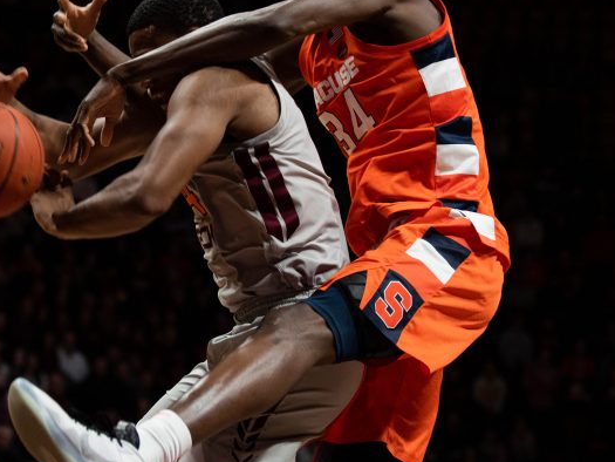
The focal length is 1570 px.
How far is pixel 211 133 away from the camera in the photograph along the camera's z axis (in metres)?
4.04

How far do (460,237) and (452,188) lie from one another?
154mm

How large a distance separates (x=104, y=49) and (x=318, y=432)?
1.49 meters

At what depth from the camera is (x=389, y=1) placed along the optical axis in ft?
14.1

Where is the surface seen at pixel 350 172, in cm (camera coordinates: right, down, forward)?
(12, -17, 455)

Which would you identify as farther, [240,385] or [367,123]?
[367,123]

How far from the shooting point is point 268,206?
4.25 m

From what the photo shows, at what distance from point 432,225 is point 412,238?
0.27 feet

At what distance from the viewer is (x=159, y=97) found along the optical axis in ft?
14.8

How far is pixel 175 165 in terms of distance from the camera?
3.93 m

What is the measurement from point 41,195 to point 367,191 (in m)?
0.91

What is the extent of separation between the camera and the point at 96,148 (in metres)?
4.55

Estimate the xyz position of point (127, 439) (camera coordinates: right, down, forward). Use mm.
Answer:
(-424, 489, 3684)

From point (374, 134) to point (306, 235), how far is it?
0.39 metres

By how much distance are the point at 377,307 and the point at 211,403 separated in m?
0.51

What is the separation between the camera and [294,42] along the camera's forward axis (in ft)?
15.8

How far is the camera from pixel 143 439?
3703mm

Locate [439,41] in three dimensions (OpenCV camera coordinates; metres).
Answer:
(0.37, -0.53, 4.43)

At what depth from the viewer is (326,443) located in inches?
176
